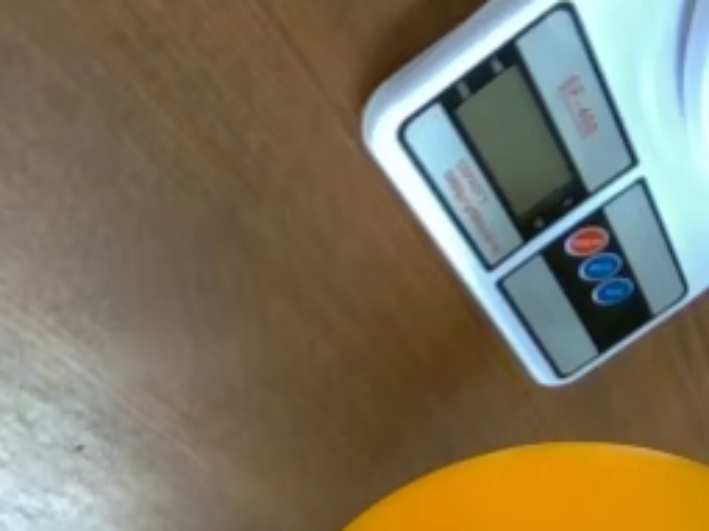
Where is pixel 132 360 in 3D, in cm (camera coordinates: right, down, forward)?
(-6.6, 2.8, 26.2)

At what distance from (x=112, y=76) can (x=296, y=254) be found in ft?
0.260

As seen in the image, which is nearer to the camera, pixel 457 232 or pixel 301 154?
pixel 301 154

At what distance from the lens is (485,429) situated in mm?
361

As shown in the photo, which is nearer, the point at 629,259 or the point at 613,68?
the point at 613,68

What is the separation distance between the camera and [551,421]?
380 millimetres

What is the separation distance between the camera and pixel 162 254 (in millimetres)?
249

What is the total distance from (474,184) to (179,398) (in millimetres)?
111

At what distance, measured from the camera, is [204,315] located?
0.267 m

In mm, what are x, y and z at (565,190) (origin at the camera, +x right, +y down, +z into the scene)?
(64, -22, 284)

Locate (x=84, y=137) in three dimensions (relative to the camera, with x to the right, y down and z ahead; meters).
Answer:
(-0.067, -0.031, 0.222)

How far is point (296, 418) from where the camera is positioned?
0.308 meters

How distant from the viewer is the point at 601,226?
0.982 ft

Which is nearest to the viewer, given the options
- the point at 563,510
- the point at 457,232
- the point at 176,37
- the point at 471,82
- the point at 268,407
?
the point at 563,510

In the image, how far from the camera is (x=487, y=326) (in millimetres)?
330

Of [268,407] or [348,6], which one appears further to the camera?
[268,407]

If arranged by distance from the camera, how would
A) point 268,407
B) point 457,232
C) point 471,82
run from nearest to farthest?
point 471,82, point 457,232, point 268,407

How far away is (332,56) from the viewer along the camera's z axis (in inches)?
9.65

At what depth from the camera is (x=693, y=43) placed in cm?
26.2

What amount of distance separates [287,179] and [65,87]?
6.8cm

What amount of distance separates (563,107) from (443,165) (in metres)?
0.038

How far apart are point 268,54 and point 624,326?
0.570ft

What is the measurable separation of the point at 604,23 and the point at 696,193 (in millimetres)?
83
